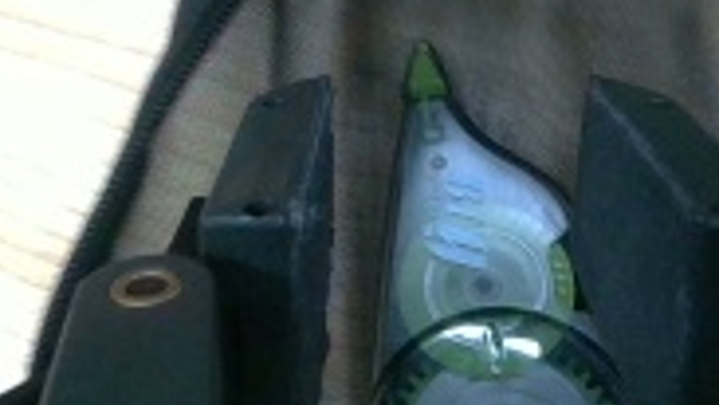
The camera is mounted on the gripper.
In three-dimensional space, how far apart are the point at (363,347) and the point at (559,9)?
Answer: approximately 8.2 centimeters
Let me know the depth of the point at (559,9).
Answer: approximately 17.9 centimeters
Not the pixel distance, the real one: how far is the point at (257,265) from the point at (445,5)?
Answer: approximately 12.0 centimeters
